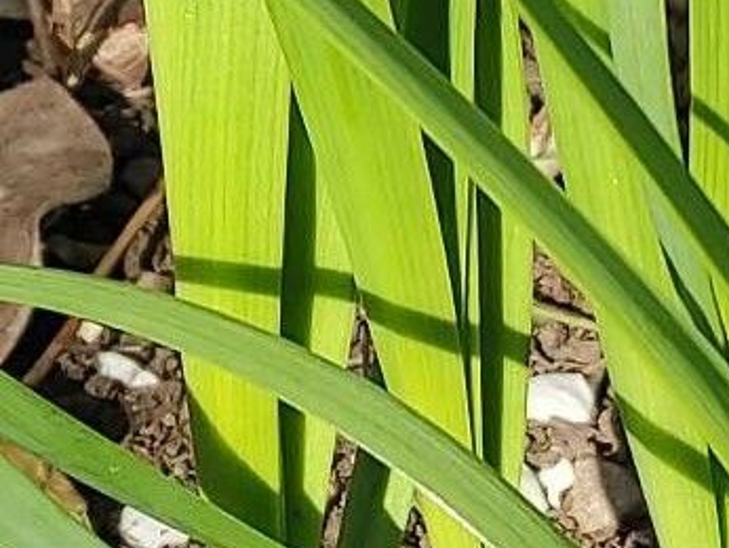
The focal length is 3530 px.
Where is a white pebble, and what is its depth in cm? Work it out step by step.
Location: (561, 399)
Opposite edges: (529, 395), (595, 401)
Apparent span = sqrt((595 - 529)**2 + (401 - 395)**2) = 66 px
Real span ~ 1.5 cm
Distance = focal length * real span / apparent span = 3530 * 1.5 / 66 = 80.2 cm
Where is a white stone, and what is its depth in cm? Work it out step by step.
Location: (148, 534)
Opposite edges: (119, 521), (186, 544)
Apparent span = sqrt((186 - 119)**2 + (544 - 521)**2) = 71 px
Real span ~ 1.6 cm
Distance = focal length * real span / apparent span = 3530 * 1.6 / 71 = 79.5 cm
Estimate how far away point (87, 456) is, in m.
0.557
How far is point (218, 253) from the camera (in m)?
0.586
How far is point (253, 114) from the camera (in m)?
0.578
